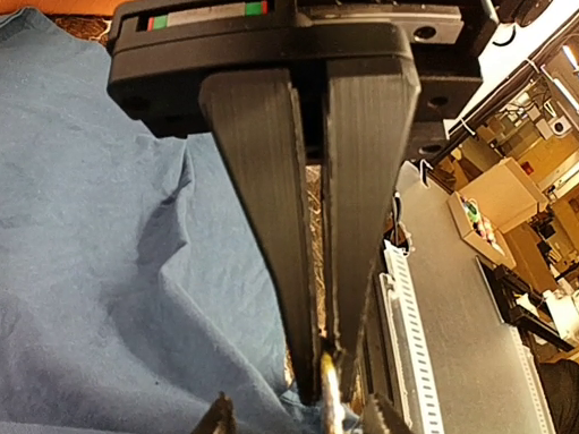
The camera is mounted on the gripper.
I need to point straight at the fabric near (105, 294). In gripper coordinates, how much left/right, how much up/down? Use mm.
127 mm left and 63 mm down

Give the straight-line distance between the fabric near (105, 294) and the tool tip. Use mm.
191 mm

